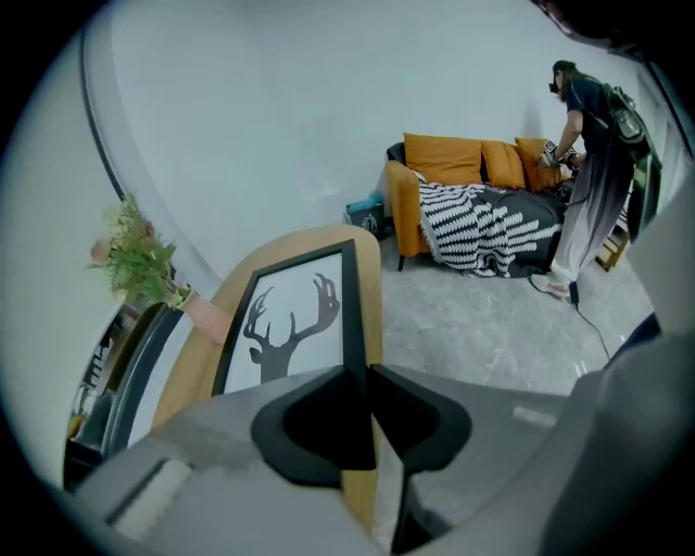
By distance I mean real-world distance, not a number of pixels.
> Measure the straight-line distance from the point at <428, 362> to the point at <394, 288>. A rough figure will do.
Approximately 44 cm
> how far is it the point at <382, 186> to the point at <369, 214>
A rough figure will do.
Approximately 26 cm
> How far back from the lens is the point at <369, 214>? A rough figure will do.
Approximately 115 cm
> Along the viewing direction, how far away is the point at <394, 288>? A rough figure will do.
Approximately 93 cm
> Taking 50 cm as the threshold, is the point at <428, 362> beyond it from the camera? (Y/N)
Y
